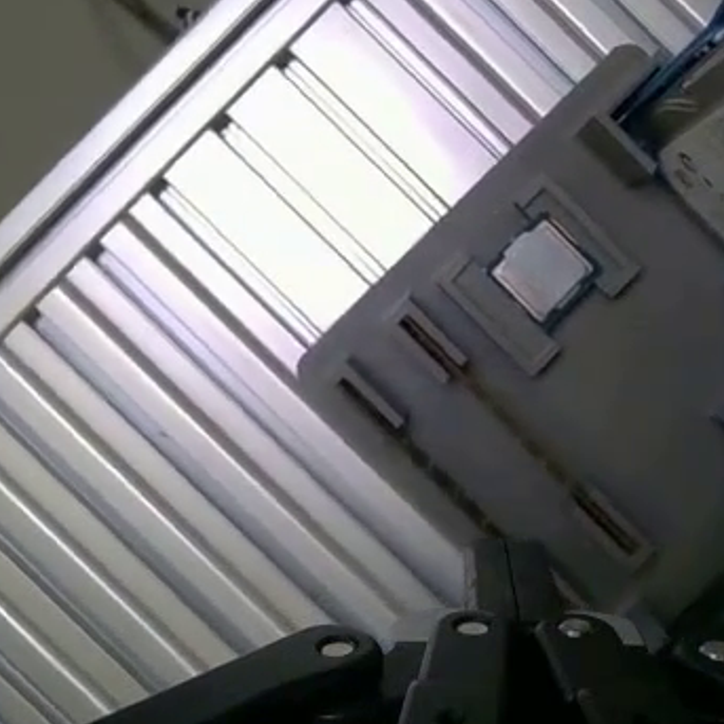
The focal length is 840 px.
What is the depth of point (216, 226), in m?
0.365
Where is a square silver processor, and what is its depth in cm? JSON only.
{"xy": [541, 269], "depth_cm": 34.7}
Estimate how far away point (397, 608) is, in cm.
36.7
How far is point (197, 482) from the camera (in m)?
0.366
